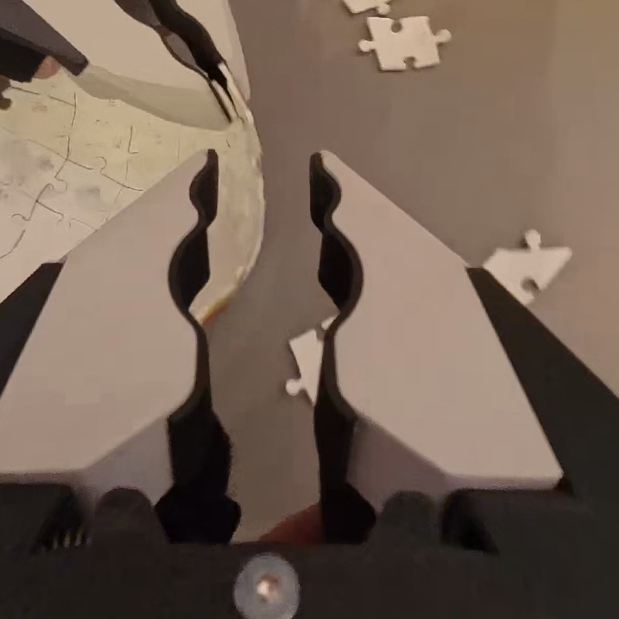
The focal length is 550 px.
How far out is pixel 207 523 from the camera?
0.743 ft

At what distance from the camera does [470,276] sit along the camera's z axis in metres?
0.096

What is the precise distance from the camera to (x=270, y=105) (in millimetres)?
250

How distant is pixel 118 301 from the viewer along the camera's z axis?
8.5cm

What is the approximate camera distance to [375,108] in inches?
9.54

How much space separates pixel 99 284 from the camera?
0.286 feet

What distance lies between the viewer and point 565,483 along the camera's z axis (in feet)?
0.230

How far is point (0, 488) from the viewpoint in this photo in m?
0.064

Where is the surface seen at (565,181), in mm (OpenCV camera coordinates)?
(102, -55, 227)

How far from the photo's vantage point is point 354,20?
0.820 ft
